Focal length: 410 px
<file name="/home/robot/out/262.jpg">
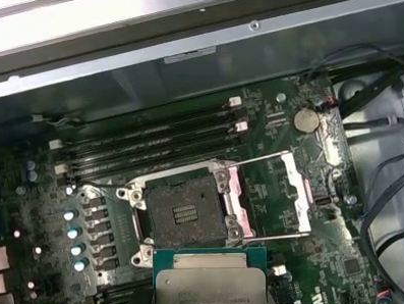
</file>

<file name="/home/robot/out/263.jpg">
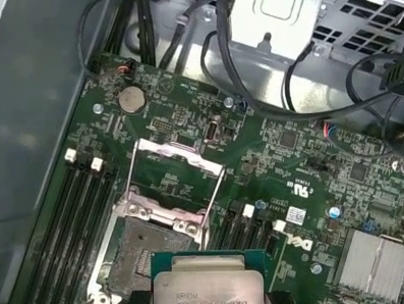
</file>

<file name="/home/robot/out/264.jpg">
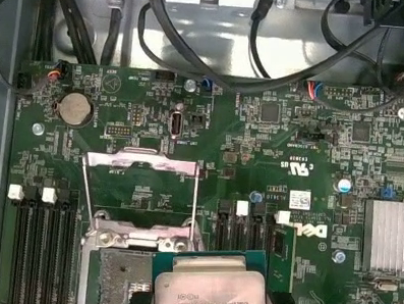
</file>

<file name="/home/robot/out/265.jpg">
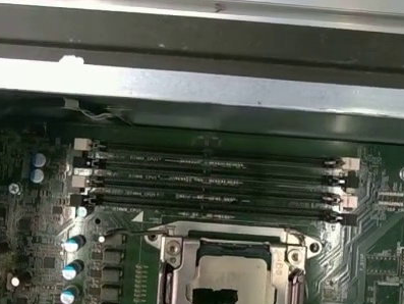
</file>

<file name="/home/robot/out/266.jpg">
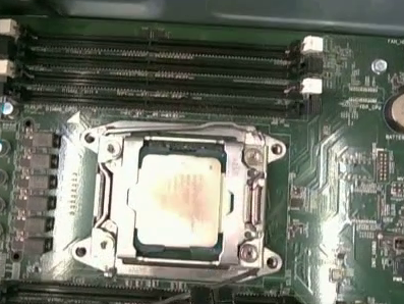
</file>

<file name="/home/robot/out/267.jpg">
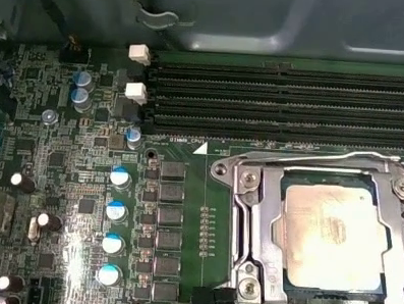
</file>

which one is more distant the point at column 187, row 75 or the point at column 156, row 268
The point at column 187, row 75
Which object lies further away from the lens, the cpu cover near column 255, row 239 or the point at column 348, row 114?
The point at column 348, row 114
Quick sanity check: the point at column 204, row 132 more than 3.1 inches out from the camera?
Yes
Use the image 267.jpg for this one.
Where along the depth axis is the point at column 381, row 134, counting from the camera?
7.6 inches
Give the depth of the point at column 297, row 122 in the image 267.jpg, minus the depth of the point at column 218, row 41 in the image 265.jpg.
4.3 inches
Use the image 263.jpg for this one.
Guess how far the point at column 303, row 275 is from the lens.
12.0 inches
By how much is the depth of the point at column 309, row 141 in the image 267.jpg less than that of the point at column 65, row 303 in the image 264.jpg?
2.1 inches
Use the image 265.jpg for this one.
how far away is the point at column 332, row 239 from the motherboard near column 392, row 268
1.6 inches
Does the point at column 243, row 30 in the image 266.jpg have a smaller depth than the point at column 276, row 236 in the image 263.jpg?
Yes
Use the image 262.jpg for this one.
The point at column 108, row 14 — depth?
14.3 inches
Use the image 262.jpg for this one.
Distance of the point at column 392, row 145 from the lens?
13.8 inches
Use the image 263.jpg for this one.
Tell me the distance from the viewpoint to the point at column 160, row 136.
12.2 inches
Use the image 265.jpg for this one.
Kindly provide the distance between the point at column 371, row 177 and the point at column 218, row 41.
7.3 inches
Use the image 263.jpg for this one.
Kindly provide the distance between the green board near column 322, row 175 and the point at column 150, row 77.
6.0 inches
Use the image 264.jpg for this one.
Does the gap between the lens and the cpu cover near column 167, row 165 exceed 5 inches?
Yes
